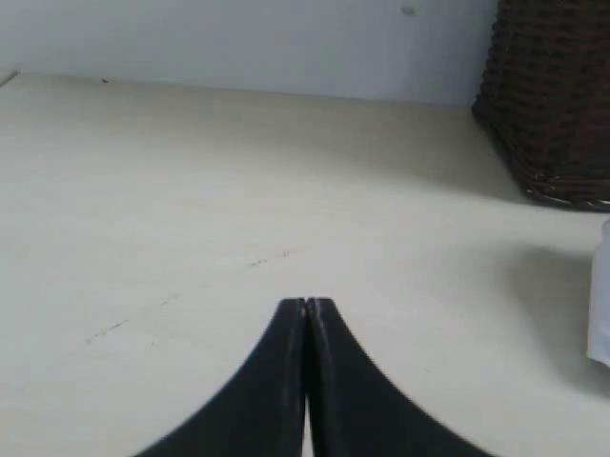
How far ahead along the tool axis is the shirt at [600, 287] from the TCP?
around 19.6 cm
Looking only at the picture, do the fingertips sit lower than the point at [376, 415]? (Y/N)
N
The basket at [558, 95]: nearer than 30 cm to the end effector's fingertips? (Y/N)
N
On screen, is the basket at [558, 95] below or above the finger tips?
above
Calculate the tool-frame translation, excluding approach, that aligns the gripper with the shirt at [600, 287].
21.1 cm right, 10.0 cm down
